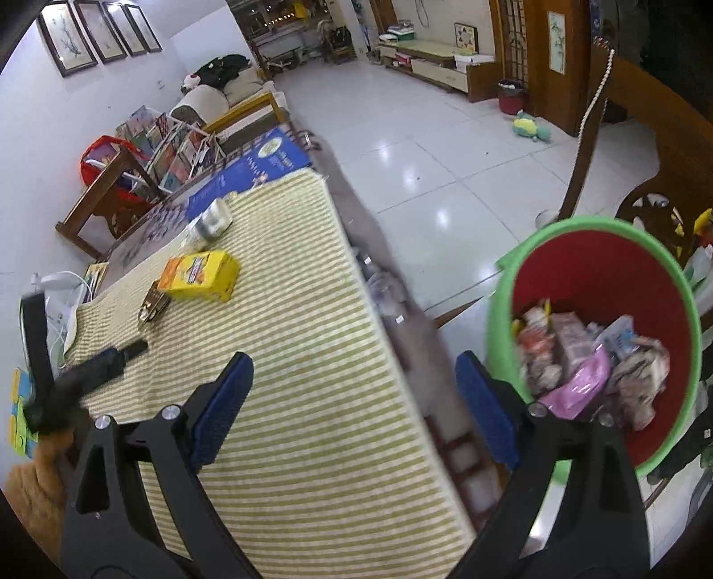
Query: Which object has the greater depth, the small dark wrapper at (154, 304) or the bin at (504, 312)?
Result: small dark wrapper
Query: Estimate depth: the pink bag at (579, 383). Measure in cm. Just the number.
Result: 18.0
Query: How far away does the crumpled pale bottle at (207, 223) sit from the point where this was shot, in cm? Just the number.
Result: 35.9
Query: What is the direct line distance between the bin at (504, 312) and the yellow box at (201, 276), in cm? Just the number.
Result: 32.2
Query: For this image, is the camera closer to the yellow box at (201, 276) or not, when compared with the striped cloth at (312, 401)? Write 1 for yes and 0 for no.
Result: 0
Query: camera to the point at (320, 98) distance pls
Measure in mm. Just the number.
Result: 2642
